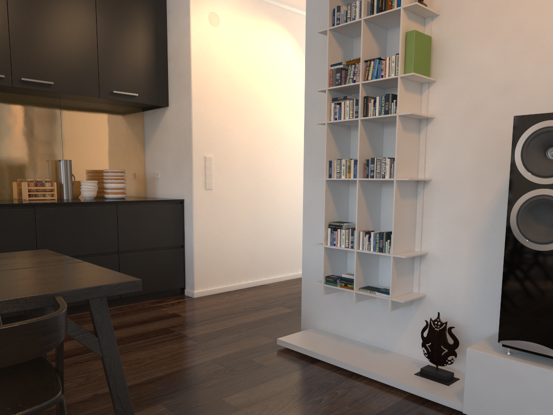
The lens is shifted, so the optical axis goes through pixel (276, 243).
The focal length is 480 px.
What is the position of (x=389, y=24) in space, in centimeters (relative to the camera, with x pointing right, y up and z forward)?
(61, 119, 260)

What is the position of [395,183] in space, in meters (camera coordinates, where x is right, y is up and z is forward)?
(0.61, 0.31, 2.47)

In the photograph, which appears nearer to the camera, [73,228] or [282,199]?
[73,228]

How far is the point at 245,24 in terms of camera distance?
4.45 metres

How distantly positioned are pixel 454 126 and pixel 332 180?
0.74 metres

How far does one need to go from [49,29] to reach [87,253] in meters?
1.73

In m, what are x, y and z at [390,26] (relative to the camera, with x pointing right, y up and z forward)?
(0.63, 1.20, 2.65)

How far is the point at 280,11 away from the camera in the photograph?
4.72 metres

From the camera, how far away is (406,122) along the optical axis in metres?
2.48

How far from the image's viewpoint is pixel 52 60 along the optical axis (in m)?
3.67

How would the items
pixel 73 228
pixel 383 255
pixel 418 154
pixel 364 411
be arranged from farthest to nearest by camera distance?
pixel 73 228, pixel 383 255, pixel 418 154, pixel 364 411

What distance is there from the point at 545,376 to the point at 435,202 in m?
1.02

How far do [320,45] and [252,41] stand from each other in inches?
66.5

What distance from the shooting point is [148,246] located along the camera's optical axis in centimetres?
414

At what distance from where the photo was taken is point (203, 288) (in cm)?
442

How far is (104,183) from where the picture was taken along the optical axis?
433 cm

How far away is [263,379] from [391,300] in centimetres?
81

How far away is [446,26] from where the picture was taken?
2436mm

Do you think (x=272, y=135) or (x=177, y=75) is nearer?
(x=177, y=75)

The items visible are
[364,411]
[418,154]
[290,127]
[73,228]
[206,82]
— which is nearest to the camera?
[364,411]

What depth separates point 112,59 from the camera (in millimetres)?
3995

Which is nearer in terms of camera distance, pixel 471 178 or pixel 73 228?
pixel 471 178

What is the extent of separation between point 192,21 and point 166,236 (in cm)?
186
